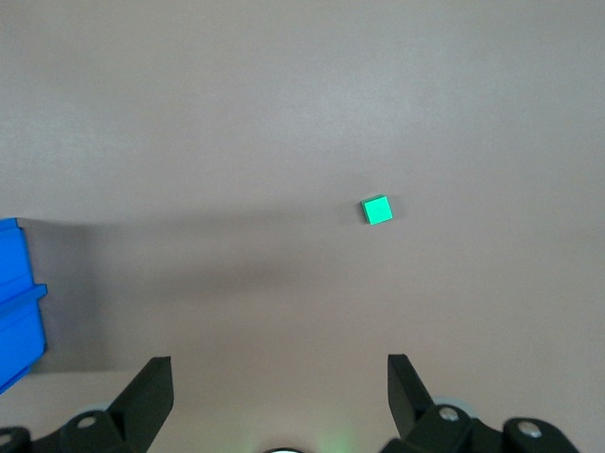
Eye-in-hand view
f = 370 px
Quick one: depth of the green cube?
22.0 in.
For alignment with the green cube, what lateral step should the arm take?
4.9 in to the right.
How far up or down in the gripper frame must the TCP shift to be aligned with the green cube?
1.7 in up.
